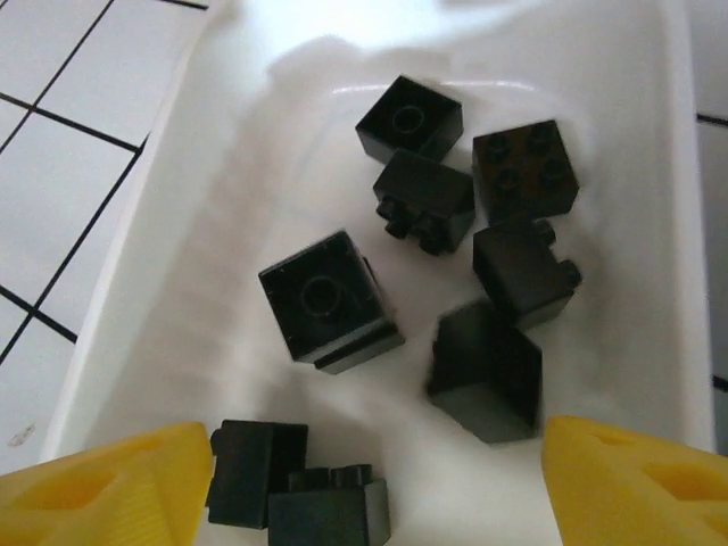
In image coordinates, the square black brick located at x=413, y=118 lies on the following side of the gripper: right.
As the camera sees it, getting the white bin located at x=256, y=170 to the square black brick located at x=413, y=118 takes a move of 2.7 inches right, 0.6 inches up and 0.9 inches back.
